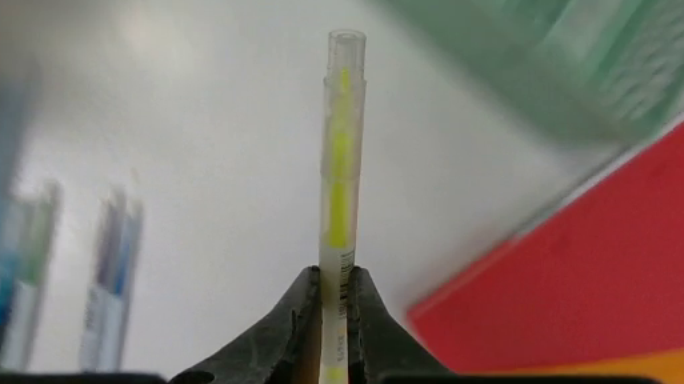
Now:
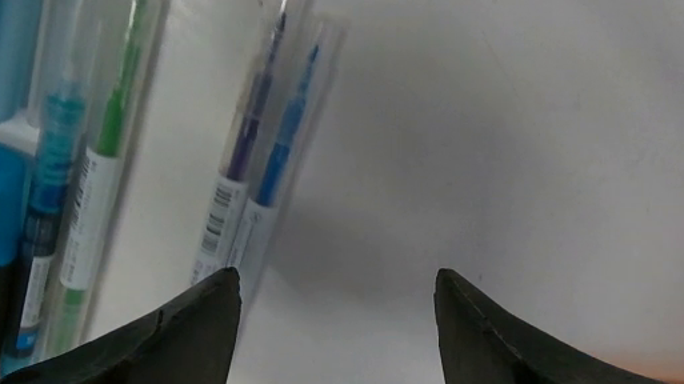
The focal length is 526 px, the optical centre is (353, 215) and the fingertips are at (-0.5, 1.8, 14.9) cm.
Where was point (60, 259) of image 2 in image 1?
[1, 350]
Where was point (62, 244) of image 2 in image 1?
[3, 341]
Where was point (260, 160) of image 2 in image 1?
[111, 277]
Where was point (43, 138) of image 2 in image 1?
out of view
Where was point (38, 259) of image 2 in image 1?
out of view
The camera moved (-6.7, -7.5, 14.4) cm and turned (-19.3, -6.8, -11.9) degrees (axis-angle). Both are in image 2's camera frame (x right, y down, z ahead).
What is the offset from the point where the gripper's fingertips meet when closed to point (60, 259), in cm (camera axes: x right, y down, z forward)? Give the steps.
Match in image 1: (1, 350)
Lens distortion: small
Without the rotation = (1, 350) rotated by (19.3, 6.8, 11.9) degrees = (86, 104)
Disparity in y = 104 - 259 = -155 px
Pixels from centre = 104 - 215 = -111 px
Depth = (focal length * move down - pixels from centre * move ahead) / disparity = (526 * (-7.5) - (-111) * 14.4) / (-155) = (-3945 - (-1598.4)) / (-155) = -2346.6 / (-155) = 15.1 cm
Right of the camera = (x - centre x) * depth / focal length = (60 - 353) * 15.1 / 526 = -8.4 cm
Down from the camera = (y - centre y) * depth / focal length = (259 - 215) * 15.1 / 526 = 1.3 cm
From the fingertips = (right, down, depth) - fingertips = (-8.4, 1.3, 15.1) - (-0.5, 1.8, 14.9) = (-7.9, -0.5, 0.2) cm
Would closing now pinch that exact spot? no
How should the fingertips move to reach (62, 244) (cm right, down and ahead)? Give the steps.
Match in image 1: (3, 341)
Lens distortion: small
Without the rotation = (3, 341) rotated by (19.3, 6.8, 11.9) degrees = (88, 97)
Disparity in y = 97 - 244 = -147 px
Pixels from centre = 97 - 215 = -118 px
Depth = (focal length * move down - pixels from centre * move ahead) / disparity = (526 * (-7.5) - (-118) * 14.4) / (-147) = (-3945 - (-1699.2)) / (-147) = -2245.8 / (-147) = 15.3 cm
Right of the camera = (x - centre x) * depth / focal length = (62 - 353) * 15.3 / 526 = -8.5 cm
Down from the camera = (y - centre y) * depth / focal length = (244 - 215) * 15.3 / 526 = 0.8 cm
From the fingertips = (right, down, depth) - fingertips = (-8.5, 0.8, 15.3) - (-0.5, 1.8, 14.9) = (-8.0, -1.0, 0.4) cm
Would closing now pinch that exact spot? no
